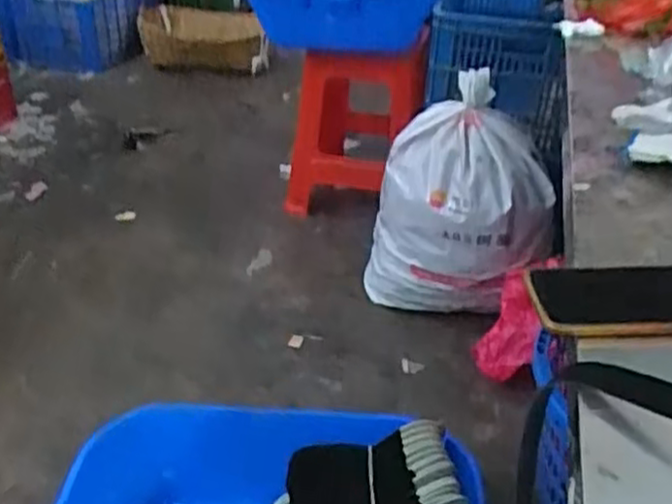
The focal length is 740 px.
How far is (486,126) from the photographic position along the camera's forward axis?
1532 millimetres

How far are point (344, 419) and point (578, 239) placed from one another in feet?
1.979

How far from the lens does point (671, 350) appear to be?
0.537m

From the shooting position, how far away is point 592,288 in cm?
61.3

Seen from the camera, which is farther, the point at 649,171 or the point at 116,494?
the point at 116,494

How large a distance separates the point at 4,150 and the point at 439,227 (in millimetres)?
1580

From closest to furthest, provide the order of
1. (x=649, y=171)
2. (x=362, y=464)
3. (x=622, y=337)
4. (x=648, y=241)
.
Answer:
(x=622, y=337) < (x=648, y=241) < (x=649, y=171) < (x=362, y=464)

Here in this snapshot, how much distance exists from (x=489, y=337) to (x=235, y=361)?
1.809ft

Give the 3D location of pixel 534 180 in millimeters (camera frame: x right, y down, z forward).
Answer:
(430, -154, 1607)

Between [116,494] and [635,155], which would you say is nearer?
[635,155]

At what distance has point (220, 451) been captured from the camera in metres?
1.183

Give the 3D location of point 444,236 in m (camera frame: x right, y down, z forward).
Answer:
(0.229, -0.034, 1.565)

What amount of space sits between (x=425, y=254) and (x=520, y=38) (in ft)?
1.664

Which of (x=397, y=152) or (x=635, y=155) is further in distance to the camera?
(x=397, y=152)

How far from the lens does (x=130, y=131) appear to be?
2.494m

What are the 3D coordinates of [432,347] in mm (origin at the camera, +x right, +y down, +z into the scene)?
(210, 207, 1606)

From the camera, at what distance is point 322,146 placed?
214.8 centimetres

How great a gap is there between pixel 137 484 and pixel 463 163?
851mm

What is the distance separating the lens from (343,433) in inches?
45.17

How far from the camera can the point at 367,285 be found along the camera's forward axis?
177.7 centimetres

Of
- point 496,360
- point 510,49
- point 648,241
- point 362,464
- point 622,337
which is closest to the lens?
point 622,337

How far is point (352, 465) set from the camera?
1.109 metres

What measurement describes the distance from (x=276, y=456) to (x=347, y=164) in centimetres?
101.7
